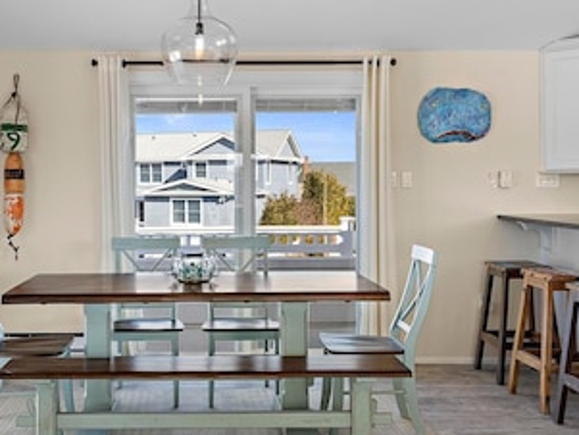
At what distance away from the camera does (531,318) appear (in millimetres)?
5326

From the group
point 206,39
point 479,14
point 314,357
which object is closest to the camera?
point 206,39

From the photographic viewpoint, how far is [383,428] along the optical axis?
13.8 ft

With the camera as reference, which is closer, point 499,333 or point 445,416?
point 445,416

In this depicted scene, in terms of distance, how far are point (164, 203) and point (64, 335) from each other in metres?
1.53

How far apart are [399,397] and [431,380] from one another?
1.05 meters

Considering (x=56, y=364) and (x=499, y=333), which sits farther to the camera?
(x=499, y=333)

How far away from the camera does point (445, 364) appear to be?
5.69m

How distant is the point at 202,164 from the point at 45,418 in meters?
2.49

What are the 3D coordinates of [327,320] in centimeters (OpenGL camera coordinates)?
(27, -75, -597)

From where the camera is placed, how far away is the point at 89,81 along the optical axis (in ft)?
17.3

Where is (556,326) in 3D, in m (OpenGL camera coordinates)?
(1.67, -0.67, -5.29)

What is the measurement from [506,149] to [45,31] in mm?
3299

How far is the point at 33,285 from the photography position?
150 inches

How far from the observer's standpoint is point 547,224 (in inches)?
201

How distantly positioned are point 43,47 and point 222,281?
7.61ft

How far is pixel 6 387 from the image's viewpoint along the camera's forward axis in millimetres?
4520

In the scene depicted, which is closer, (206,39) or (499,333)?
(206,39)

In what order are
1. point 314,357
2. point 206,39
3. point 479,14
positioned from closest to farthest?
point 206,39
point 314,357
point 479,14

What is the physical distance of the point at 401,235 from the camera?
223 inches

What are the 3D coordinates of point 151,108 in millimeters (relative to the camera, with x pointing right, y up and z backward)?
(-991, 776, -5500)

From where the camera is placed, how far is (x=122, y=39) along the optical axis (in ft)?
16.8

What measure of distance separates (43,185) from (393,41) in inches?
103
